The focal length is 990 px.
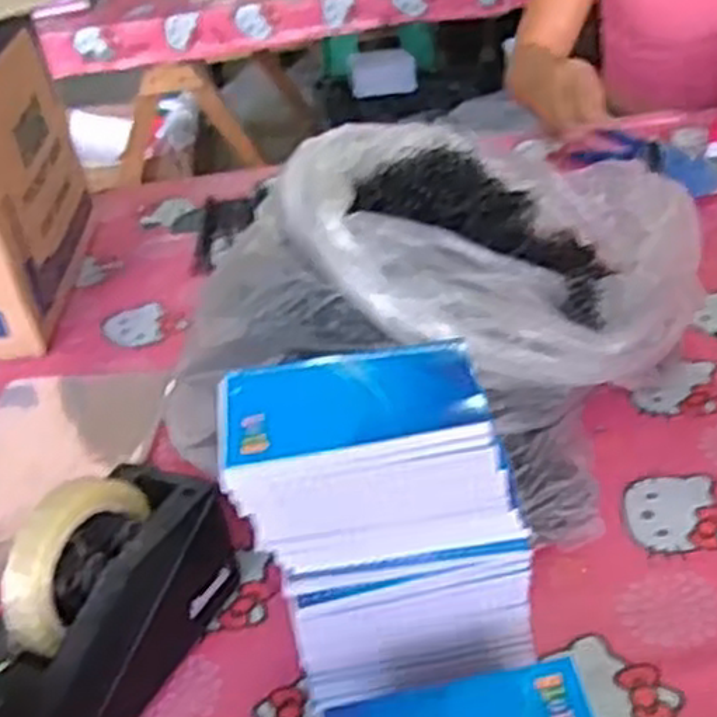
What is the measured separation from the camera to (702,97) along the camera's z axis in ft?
4.64

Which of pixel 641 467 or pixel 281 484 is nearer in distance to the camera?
pixel 281 484

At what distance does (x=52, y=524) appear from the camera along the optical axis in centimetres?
57.4

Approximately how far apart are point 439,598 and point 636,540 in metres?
0.19

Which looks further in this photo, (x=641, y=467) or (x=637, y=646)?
(x=641, y=467)

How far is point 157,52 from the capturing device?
2.20m

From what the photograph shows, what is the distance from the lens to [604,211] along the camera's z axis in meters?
0.85

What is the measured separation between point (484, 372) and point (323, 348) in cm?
10.5

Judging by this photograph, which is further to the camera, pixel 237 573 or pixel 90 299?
pixel 90 299

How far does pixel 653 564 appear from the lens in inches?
25.48

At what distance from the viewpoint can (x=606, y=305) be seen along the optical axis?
69.3cm

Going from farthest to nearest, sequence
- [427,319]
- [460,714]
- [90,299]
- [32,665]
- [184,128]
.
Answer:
[184,128]
[90,299]
[427,319]
[32,665]
[460,714]

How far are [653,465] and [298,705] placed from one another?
0.32 meters

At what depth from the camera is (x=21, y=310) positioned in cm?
96.5

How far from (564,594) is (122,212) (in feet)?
2.66

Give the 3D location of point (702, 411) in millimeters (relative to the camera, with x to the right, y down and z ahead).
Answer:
(275, 43, 777)

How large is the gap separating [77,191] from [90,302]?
0.18 meters

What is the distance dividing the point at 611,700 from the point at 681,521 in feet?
0.53

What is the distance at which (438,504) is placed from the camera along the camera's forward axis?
51.6 centimetres

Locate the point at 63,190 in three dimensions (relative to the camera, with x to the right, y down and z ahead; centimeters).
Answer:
(-32.3, -18.5, 112.9)

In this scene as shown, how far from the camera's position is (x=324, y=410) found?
513 mm

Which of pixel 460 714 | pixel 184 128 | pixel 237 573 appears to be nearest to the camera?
pixel 460 714

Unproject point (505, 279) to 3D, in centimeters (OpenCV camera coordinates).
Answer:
(10.0, -5.3, 67.2)
